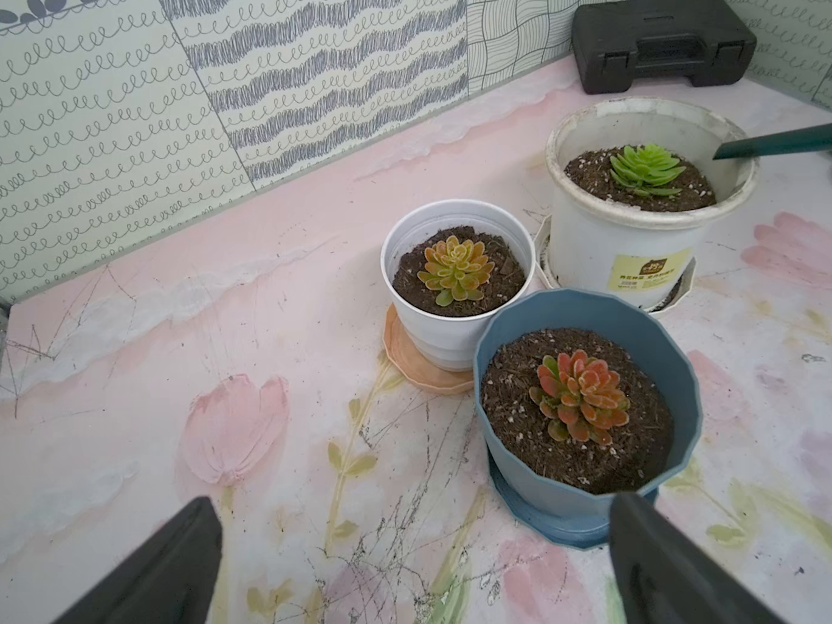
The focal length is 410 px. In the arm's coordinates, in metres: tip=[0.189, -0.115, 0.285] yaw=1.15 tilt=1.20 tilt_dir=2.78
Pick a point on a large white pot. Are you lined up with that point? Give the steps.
Large white pot: at (618, 248)
Going straight down, the gripper lands at: (473, 621)
Offset right in the image: about 0.152 m
Offset up in the image: about 0.228 m
Image right, in the arm's axes = (cos(yaw), sin(yaw)) = (cos(1.15), sin(1.15)) = (0.408, 0.913)
Image up, in the arm's axes = (-sin(yaw), cos(yaw)) = (-0.913, 0.408)
Move = offset right * image right + offset up * image up = 0.152 * (0.408, 0.913) + 0.228 * (-0.913, 0.408) = (-0.146, 0.232) m
New position = tip + move = (0.189, -0.115) + (-0.146, 0.232) = (0.043, 0.117) m
Distance to move = sqrt((-0.146)^2 + 0.232^2) = 0.274 m
Lined up (within 0.02 m)? 0.274 >= 0.02, so no
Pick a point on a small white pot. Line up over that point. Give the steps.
Small white pot: at (444, 337)
Going straight down, the gripper lands at: (473, 621)
Offset right in the image: about -0.002 m
Offset up in the image: about 0.164 m
Image right, in the arm's axes = (cos(yaw), sin(yaw)) = (cos(1.15), sin(1.15)) = (0.408, 0.913)
Image up, in the arm's axes = (-sin(yaw), cos(yaw)) = (-0.913, 0.408)
Move = offset right * image right + offset up * image up = -0.002 * (0.408, 0.913) + 0.164 * (-0.913, 0.408) = (-0.151, 0.065) m
New position = tip + move = (0.189, -0.115) + (-0.151, 0.065) = (0.038, -0.050) m
Distance to move = sqrt((-0.151)^2 + 0.065^2) = 0.164 m
Lined up before the move (within 0.02 m)? 0.164 >= 0.02, so no
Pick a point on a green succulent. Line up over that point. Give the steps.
Green succulent: at (647, 167)
Going straight down, the gripper lands at: (473, 621)
Offset right in the image: about 0.192 m
Offset up in the image: about 0.292 m
Image right, in the arm's axes = (cos(yaw), sin(yaw)) = (cos(1.15), sin(1.15)) = (0.408, 0.913)
Image up, in the arm's axes = (-sin(yaw), cos(yaw)) = (-0.913, 0.408)
Move = offset right * image right + offset up * image up = 0.192 * (0.408, 0.913) + 0.292 * (-0.913, 0.408) = (-0.188, 0.294) m
New position = tip + move = (0.189, -0.115) + (-0.188, 0.294) = (0.001, 0.179) m
Distance to move = sqrt((-0.188)^2 + 0.294^2) = 0.349 m
Lined up before the move (within 0.02 m)? 0.349 >= 0.02, so no
